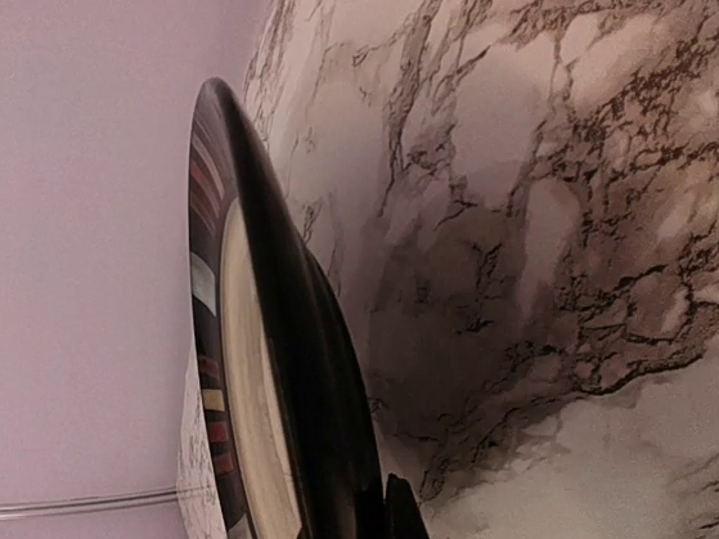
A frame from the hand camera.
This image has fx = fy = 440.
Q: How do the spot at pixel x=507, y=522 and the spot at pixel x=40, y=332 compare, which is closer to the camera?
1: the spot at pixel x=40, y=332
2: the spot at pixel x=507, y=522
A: 2
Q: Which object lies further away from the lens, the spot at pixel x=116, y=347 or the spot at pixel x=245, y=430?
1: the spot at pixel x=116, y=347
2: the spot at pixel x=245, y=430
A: 1
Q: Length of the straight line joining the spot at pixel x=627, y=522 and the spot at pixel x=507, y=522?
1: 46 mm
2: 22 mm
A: 1
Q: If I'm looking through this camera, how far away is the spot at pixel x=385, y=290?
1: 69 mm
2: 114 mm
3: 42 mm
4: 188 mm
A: 4
